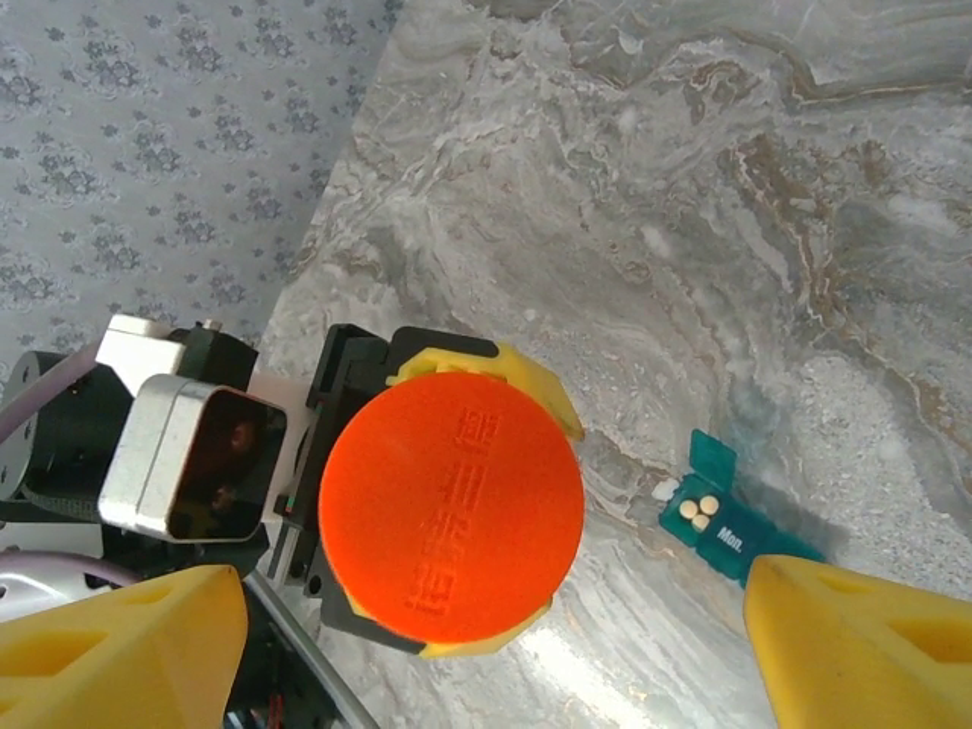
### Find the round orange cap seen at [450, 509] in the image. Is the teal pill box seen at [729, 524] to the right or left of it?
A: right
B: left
A

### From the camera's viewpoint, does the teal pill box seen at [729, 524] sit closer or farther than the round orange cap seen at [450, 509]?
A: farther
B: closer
A

